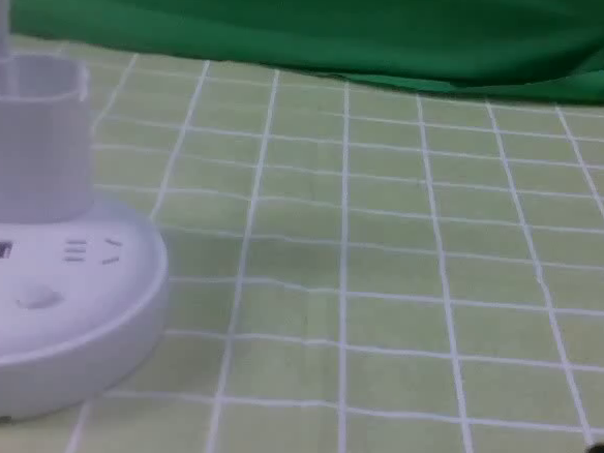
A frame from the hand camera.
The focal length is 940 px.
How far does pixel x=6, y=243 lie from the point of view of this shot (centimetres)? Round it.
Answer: 39
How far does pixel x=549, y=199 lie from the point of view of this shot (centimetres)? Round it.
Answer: 52
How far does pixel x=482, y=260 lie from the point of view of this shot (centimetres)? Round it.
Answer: 47
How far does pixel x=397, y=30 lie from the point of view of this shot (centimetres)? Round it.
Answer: 64
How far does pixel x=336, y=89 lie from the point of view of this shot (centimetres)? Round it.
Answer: 63
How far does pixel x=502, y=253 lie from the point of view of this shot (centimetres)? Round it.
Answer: 47
